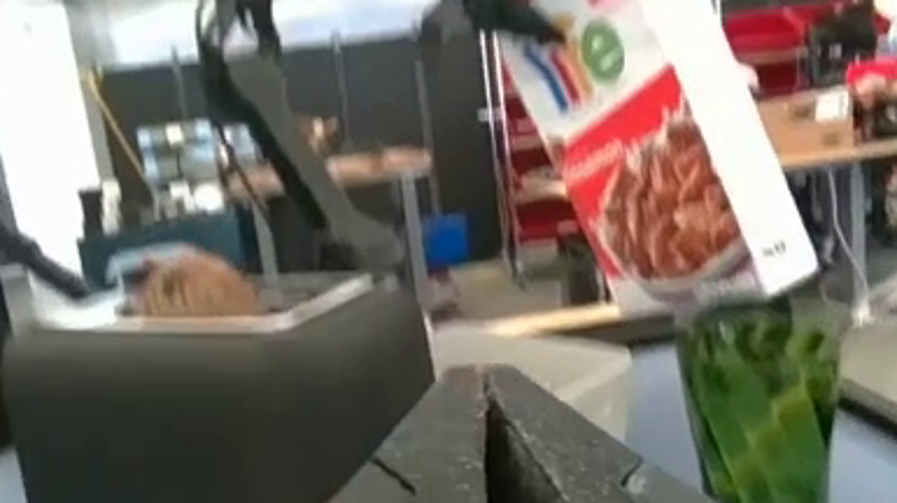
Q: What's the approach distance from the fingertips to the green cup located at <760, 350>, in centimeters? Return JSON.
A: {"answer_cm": 28.3}
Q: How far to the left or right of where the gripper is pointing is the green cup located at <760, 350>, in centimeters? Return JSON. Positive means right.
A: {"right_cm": 19.1}
